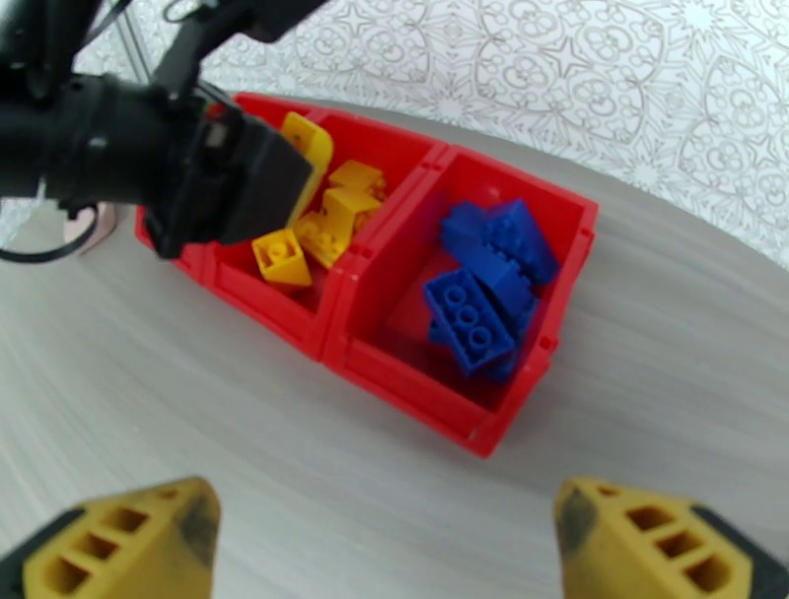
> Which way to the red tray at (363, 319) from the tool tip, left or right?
left
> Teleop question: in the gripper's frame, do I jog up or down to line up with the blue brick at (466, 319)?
down
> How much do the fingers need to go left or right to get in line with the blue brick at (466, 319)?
46 mm right
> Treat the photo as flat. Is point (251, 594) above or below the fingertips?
below
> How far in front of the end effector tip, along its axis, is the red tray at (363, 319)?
172 mm
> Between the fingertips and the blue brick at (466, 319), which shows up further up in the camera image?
the blue brick at (466, 319)
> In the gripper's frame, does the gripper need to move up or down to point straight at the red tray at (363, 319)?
down
